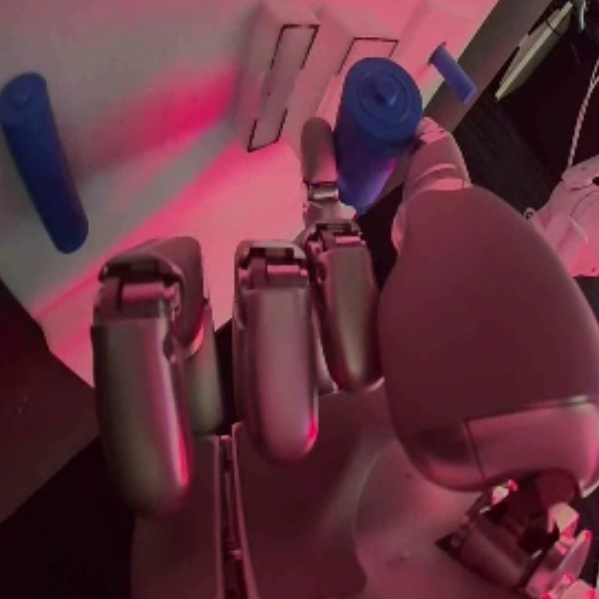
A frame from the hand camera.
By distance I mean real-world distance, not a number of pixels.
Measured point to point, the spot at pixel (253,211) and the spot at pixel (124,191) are 10 cm apart.
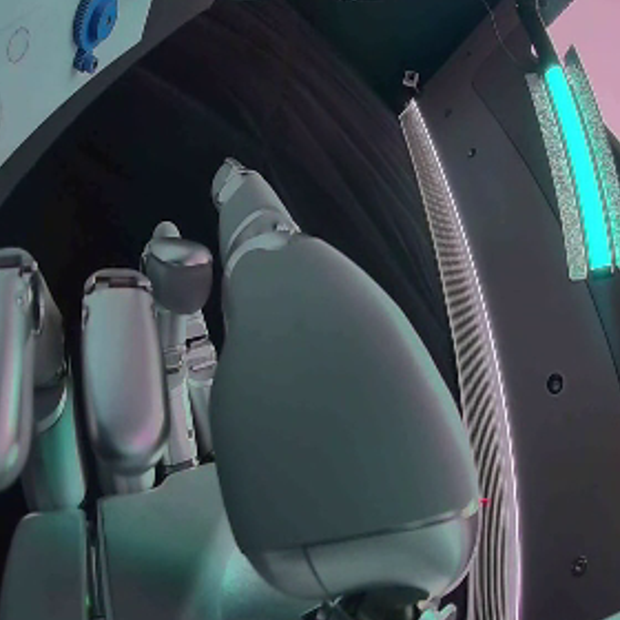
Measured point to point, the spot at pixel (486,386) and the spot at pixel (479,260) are 73 cm apart.
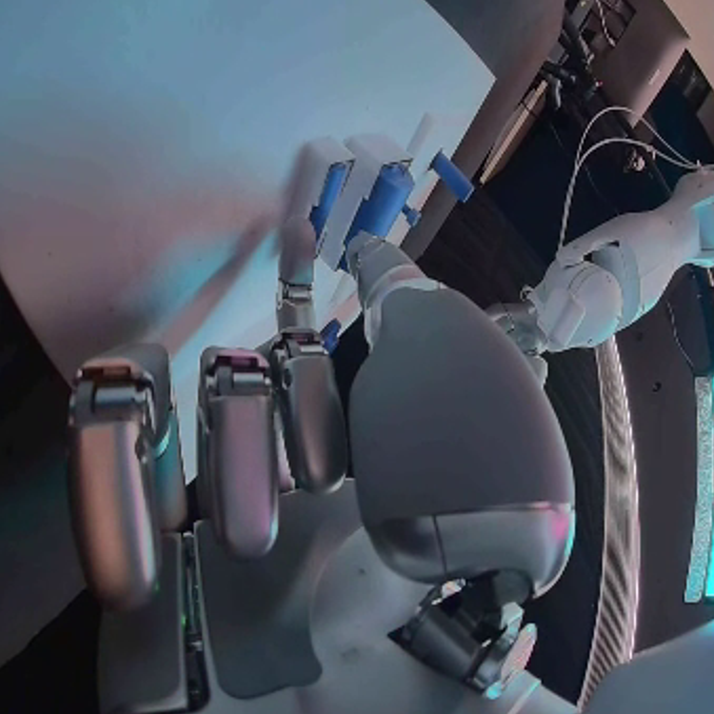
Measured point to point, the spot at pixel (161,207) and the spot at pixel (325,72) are 7 cm apart.
